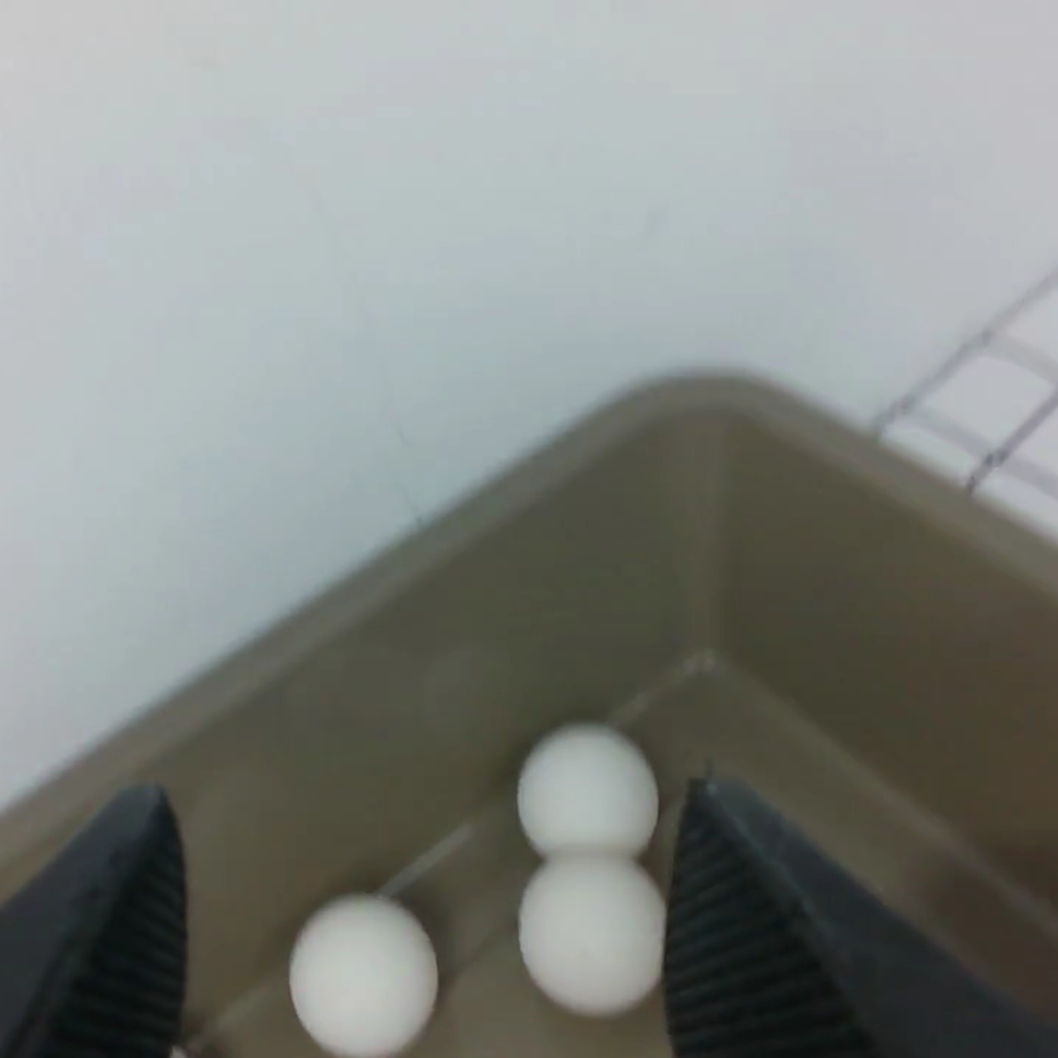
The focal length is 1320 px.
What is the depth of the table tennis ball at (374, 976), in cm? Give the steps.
Real size ≈ 3.9 cm
Edges: (290, 976), (437, 976)
Size in pixels = 437 - 290 = 147 px
Depth = focal length · real size / size in pixels = 1320 · 3.9 / 147 = 35.0 cm
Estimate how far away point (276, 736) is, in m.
0.336
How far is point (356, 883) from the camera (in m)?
0.377
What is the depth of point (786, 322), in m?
0.408
